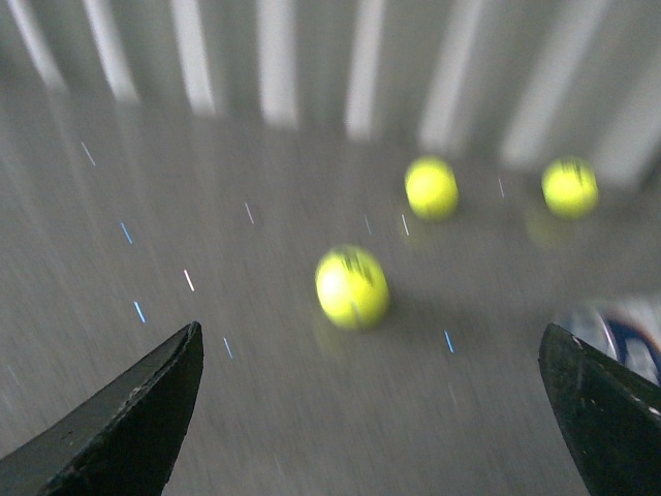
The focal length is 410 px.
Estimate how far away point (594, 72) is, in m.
0.59
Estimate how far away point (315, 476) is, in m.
0.30
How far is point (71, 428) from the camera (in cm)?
6.6
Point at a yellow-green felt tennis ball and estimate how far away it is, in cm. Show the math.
Pixel: (352, 286)
Endpoints: (319, 295), (386, 279)
Size in pixels = √((386 - 319)² + (295 - 279)²) = 69 px
True size ≈ 6.6 cm
Distance from the camera = focal length · true size / size in pixels = 410 · 6.6 / 69 = 39.2 cm
